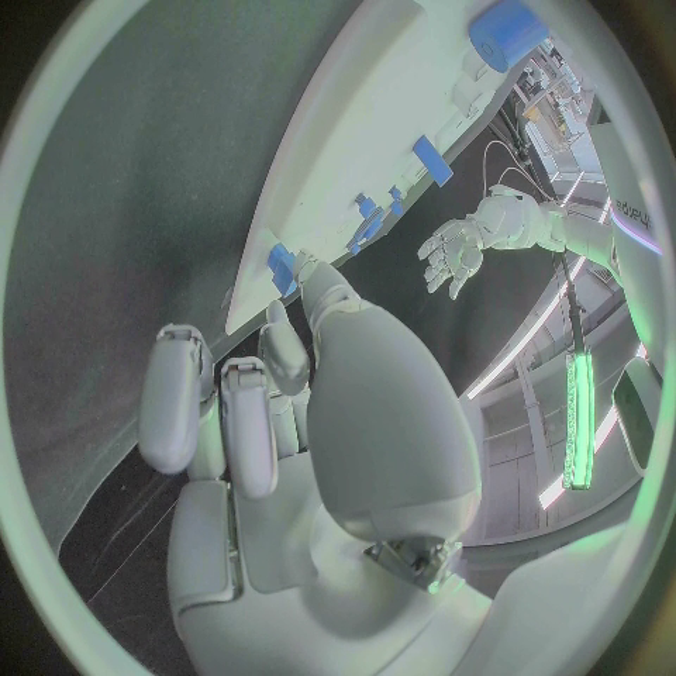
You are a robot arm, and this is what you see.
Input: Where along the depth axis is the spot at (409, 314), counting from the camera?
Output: ~1.120 m
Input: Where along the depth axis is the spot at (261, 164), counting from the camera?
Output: ~0.067 m
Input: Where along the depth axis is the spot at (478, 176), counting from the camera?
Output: ~0.557 m
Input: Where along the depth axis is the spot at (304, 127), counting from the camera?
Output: ~0.058 m
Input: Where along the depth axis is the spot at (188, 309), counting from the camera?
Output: ~0.099 m
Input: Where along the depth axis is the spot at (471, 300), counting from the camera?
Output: ~1.015 m
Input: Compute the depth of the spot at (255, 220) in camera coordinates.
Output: ~0.092 m
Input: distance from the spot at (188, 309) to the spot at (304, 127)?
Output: ~0.104 m
